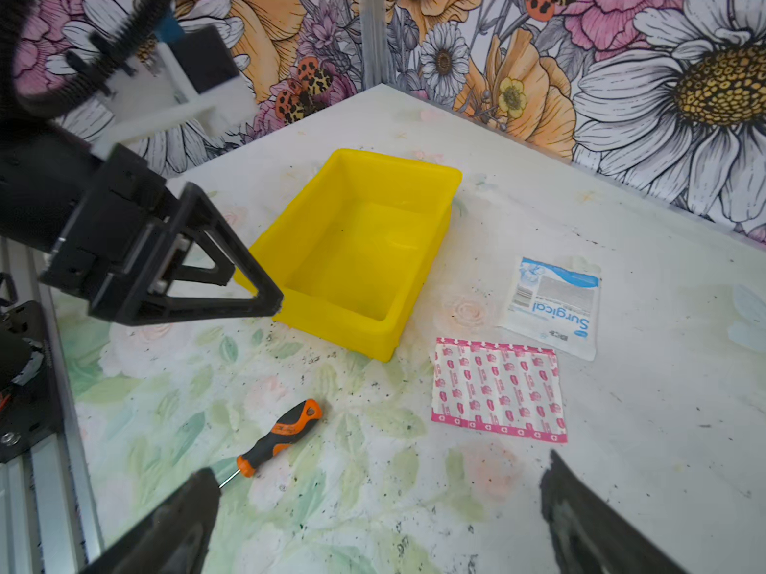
| the red-and-white patterned packet width across | 0.117 meters |
| line length the screwdriver located at (293,425) to the yellow bin located at (348,248) | 0.225 meters |
| camera-nearest of the red-and-white patterned packet and the yellow bin | the red-and-white patterned packet |
| estimated depth of the screwdriver | 0.288 meters |
